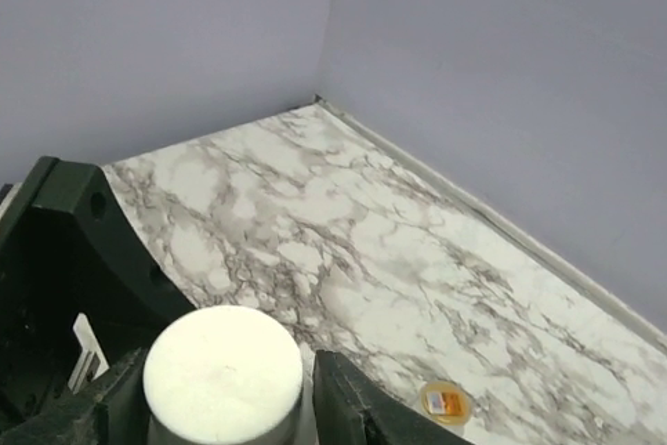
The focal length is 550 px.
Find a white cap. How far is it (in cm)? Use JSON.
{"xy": [223, 379], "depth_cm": 12.9}
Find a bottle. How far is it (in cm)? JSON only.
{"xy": [232, 434], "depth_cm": 12.0}
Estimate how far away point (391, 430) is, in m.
0.090
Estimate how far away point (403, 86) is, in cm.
77.4
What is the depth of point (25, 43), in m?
0.594
